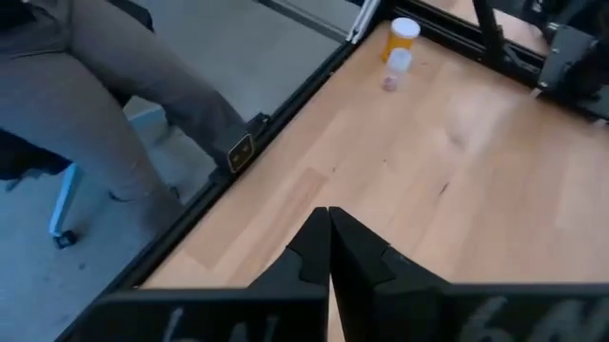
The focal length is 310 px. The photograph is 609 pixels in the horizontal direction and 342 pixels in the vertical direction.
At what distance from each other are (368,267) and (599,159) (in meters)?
0.600

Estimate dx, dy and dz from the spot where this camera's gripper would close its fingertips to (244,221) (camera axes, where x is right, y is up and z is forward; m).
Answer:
(-0.085, -0.047, 0.272)

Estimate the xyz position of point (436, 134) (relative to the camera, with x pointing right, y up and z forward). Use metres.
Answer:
(0.202, 0.053, 0.471)

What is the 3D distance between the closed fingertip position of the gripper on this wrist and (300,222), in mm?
281

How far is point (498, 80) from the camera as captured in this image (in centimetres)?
54.2

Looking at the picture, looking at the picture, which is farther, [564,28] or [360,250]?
[564,28]

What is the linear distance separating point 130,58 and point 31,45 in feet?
0.540

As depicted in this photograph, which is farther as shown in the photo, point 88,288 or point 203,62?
point 203,62

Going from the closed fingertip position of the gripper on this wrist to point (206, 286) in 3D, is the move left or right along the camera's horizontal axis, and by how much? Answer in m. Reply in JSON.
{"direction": "left", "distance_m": 0.120}

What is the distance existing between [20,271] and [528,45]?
165.7 centimetres

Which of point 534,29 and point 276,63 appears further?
point 276,63

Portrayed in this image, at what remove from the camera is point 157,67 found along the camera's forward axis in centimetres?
71.1

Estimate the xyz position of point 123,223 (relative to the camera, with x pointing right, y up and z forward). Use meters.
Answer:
(-0.705, -0.214, 1.191)

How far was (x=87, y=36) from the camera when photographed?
604 millimetres

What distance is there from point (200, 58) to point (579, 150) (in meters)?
1.661

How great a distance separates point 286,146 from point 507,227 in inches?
12.42

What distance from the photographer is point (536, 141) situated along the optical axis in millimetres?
480

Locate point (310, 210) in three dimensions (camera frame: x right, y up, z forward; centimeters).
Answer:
(0.8, -5.3, 39.5)

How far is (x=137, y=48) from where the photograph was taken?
26.39 inches

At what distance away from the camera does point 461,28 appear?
0.573m

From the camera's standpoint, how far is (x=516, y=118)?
1.642 feet

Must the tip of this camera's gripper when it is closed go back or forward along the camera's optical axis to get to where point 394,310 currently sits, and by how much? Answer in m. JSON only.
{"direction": "back", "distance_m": 0.054}

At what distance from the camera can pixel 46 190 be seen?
4.078ft

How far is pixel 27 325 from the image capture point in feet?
3.368

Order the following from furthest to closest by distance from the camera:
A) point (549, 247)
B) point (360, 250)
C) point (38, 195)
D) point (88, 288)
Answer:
1. point (38, 195)
2. point (88, 288)
3. point (549, 247)
4. point (360, 250)

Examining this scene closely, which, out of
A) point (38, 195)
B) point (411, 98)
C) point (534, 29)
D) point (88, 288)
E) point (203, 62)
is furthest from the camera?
point (203, 62)

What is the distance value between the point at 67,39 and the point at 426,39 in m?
0.686
